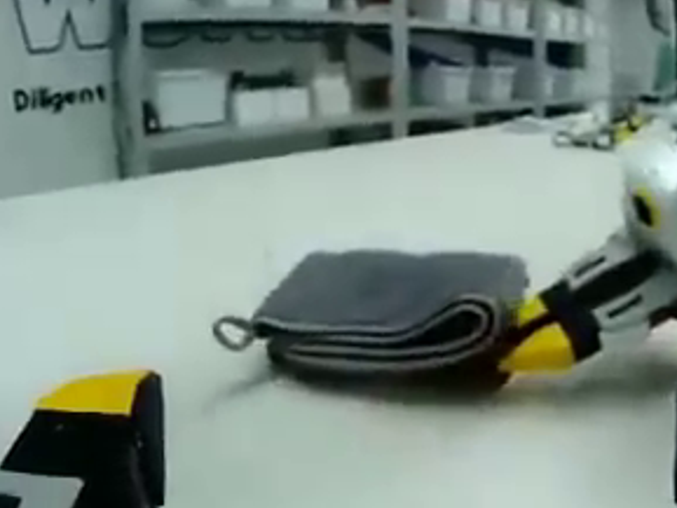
Please compare the spot at (174, 450) and the spot at (668, 122) and say which is nearer to the camera. Answer in a sentence.
Pretty sure it's the spot at (174, 450).
Can you tell how far the spot at (277, 85) is from the camera? Measure in m. Tell me briefly.
About 2.99 m.
how far away is the spot at (216, 113) from the camera in this shot
Measure in m. Answer in a sentence.
It's about 2.44 m away.
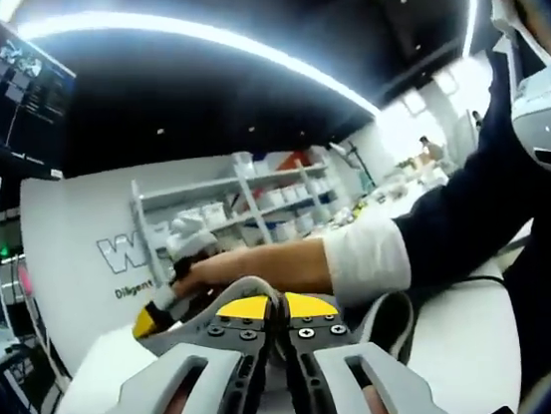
Please compare the spot at (420, 322) and the spot at (150, 326) and say which is nearer to the camera. Answer in a sentence.
Pretty sure it's the spot at (420, 322).
Can you tell how far the spot at (156, 276) is from the camera? Measure in m. Tell me briefly.
About 2.28 m.
how far away is the spot at (323, 213) from the camera in this shot
Measure in m. Answer in a sentence.
It's about 4.05 m away.
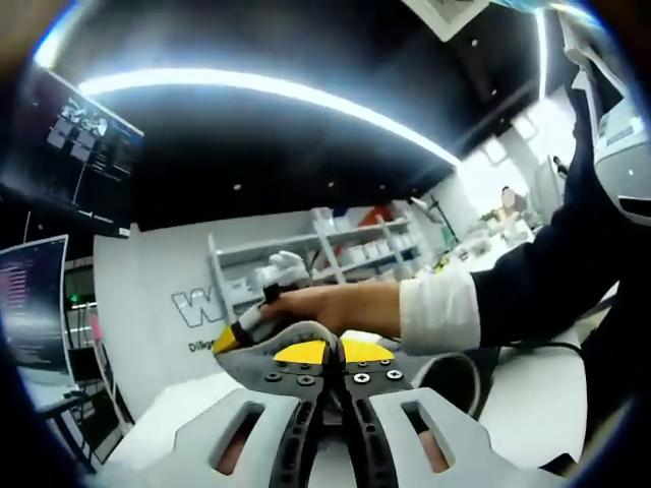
Please compare the spot at (249, 286) and the spot at (239, 231) and say which is nearer to the camera. Answer in a sentence.
Pretty sure it's the spot at (249, 286).
Can you tell how far the spot at (374, 150) is from the camera? Measure in m. Tell me briefly.
About 3.28 m.
how far away is the spot at (449, 138) from the camera in this shot
Measure in m. Answer in a sentence.
It's about 3.65 m away.
